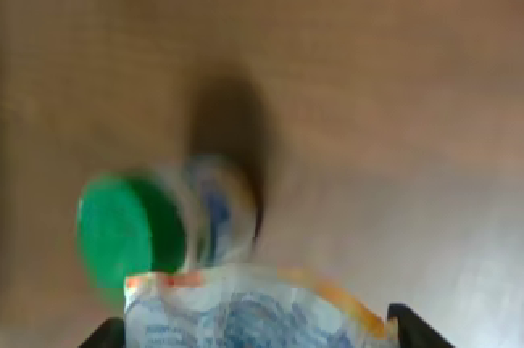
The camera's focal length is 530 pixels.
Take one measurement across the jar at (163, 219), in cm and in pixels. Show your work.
True size: about 9.8 cm
Edge pixels: (78, 241), (250, 197)
Size in pixels = sqrt((250 - 78)^2 + (241 - 197)^2) = 178 px
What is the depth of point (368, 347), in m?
0.079
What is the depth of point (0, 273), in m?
0.553
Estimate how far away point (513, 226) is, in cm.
22.0
